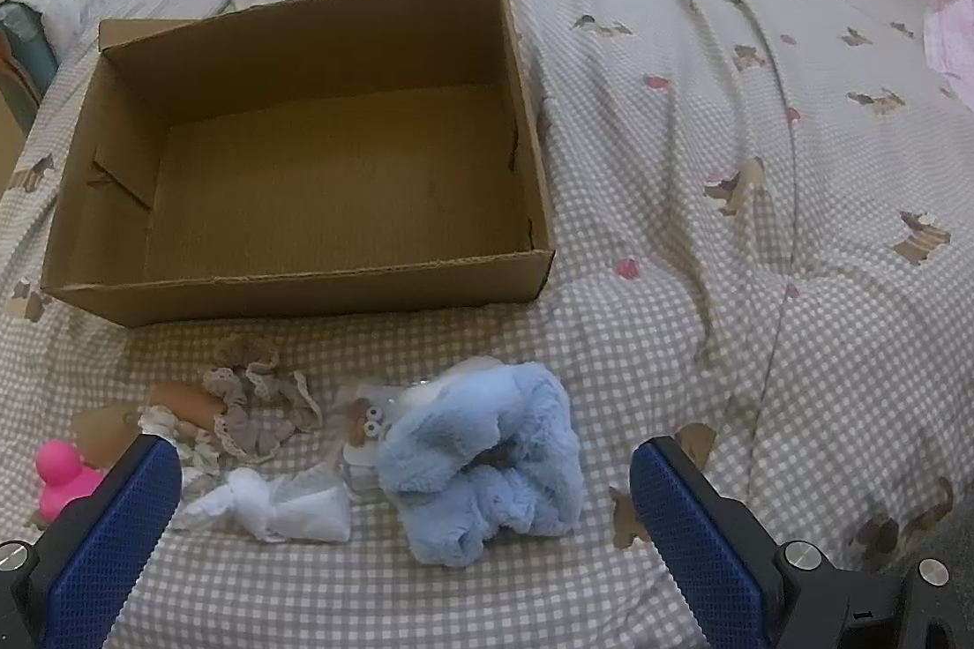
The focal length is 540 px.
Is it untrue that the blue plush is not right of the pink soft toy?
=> Yes
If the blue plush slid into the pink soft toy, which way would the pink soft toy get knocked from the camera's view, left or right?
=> Left
